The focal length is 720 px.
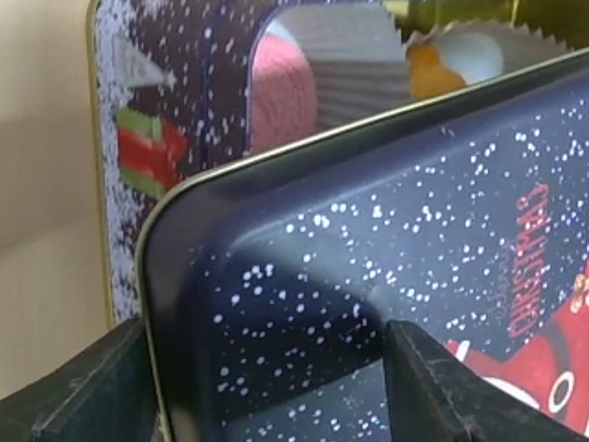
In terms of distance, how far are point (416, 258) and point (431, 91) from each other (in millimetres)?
77

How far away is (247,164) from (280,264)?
0.83 inches

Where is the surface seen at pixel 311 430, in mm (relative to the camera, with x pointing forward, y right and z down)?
(146, 4, 43)

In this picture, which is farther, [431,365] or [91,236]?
[91,236]

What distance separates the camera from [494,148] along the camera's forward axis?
0.15 m

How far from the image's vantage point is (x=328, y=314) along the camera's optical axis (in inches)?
5.46

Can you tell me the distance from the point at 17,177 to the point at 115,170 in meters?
0.02

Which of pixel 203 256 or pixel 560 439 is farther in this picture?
pixel 203 256

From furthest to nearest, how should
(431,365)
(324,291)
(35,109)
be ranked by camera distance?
1. (35,109)
2. (324,291)
3. (431,365)

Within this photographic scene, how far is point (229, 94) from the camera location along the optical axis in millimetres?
135

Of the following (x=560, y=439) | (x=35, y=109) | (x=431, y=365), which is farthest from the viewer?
(x=35, y=109)

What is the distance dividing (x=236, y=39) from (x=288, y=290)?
0.05 m

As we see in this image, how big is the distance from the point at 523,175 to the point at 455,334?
0.131 feet

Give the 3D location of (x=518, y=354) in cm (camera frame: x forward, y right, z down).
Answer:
(19.1, 6.0, 3.6)

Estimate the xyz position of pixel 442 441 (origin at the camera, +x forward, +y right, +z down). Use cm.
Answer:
(9.4, 2.0, 2.9)

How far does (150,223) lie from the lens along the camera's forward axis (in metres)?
0.13

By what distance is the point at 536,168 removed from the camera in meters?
0.17

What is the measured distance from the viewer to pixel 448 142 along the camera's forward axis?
0.15 meters

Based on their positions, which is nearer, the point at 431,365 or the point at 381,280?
the point at 431,365

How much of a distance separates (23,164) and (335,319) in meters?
0.08

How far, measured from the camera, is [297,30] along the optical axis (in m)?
0.18

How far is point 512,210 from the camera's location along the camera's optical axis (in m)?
0.17

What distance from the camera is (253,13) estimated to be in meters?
0.13
